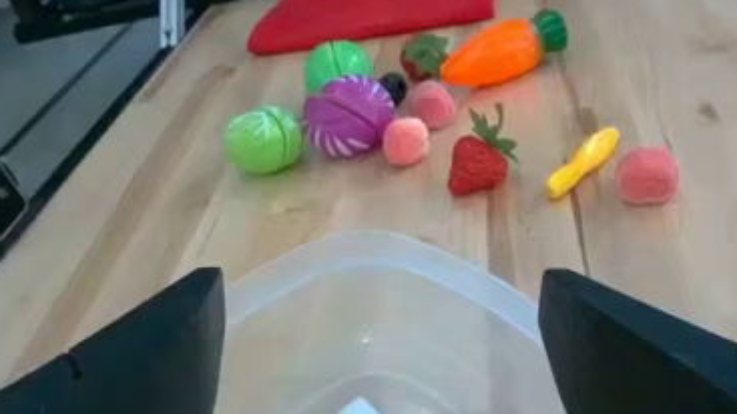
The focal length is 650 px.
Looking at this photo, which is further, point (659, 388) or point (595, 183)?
point (595, 183)

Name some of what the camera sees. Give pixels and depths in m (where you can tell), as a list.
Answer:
- clear round tupperware (382,408)
- red strawberry (478,161): 0.368 m

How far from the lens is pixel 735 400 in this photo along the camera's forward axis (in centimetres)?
6.6

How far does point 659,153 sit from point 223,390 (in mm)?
238

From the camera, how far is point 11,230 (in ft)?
1.46

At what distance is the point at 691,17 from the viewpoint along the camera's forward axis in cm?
48.0

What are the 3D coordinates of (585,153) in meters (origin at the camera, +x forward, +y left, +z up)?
(0.358, -0.117, 0.029)

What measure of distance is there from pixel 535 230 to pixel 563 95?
13.3 centimetres

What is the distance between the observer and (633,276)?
298 millimetres

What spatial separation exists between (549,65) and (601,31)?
0.06m

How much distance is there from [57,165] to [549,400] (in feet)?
1.45

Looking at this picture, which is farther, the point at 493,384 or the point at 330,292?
the point at 330,292

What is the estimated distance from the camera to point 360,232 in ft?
1.20

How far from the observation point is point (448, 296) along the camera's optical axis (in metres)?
0.31

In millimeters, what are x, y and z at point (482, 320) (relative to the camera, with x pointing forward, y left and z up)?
(296, -51, -50)

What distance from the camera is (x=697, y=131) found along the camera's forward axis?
368 mm

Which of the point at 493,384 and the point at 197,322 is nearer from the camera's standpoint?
the point at 197,322

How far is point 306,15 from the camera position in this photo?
0.64 metres
